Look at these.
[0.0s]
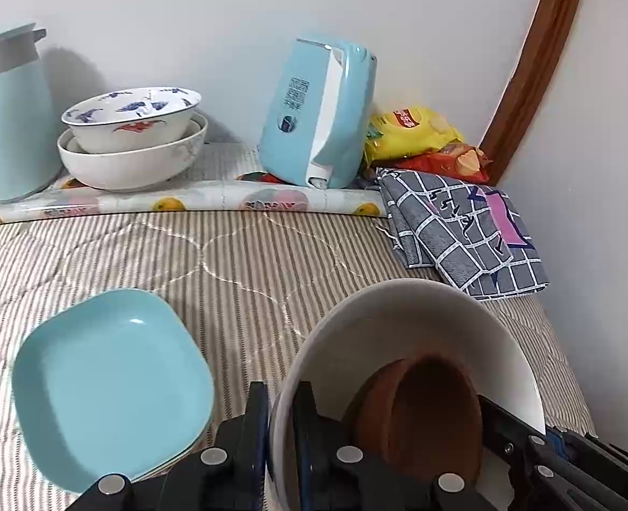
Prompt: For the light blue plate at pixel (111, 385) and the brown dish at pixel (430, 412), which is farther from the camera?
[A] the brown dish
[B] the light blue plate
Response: B

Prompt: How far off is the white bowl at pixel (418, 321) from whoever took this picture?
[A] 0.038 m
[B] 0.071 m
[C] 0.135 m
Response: C

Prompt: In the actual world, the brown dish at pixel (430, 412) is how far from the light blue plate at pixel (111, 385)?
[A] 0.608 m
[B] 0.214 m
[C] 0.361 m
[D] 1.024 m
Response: B

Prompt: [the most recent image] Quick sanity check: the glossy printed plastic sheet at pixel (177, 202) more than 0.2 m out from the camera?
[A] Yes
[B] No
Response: A

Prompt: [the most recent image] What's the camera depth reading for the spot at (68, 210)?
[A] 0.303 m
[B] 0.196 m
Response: A

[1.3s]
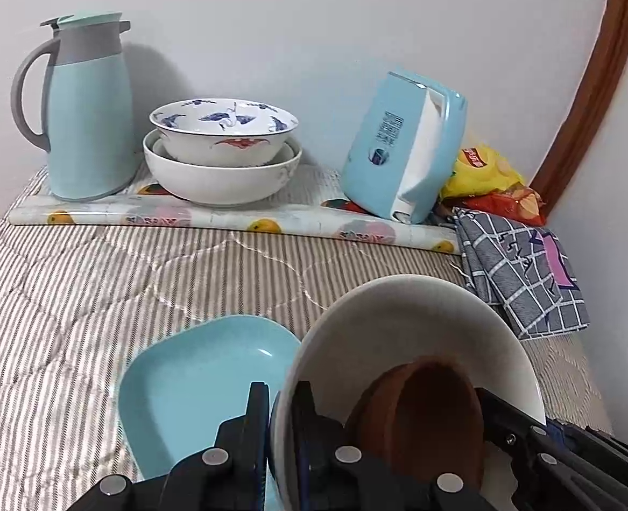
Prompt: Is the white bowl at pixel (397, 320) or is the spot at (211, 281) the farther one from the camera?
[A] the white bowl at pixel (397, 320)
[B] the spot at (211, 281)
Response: B

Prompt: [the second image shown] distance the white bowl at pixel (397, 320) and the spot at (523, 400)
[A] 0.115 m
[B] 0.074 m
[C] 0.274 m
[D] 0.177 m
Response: B

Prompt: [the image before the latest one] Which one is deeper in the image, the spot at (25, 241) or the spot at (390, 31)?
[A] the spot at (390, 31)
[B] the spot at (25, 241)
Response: A

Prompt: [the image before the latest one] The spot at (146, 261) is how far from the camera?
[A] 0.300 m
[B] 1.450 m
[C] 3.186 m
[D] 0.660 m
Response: A

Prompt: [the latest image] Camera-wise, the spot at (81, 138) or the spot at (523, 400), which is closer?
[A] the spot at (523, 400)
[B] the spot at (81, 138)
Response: A

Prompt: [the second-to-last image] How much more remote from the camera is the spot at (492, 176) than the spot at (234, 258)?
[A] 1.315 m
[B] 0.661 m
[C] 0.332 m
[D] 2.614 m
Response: C

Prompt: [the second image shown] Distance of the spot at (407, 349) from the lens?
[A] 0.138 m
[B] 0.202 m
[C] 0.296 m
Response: A

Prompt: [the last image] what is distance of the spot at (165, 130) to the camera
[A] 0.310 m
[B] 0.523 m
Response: A

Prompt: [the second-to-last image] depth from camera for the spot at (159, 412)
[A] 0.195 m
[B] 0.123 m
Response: A

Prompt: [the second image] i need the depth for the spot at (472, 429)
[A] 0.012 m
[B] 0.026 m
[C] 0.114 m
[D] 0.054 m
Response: C

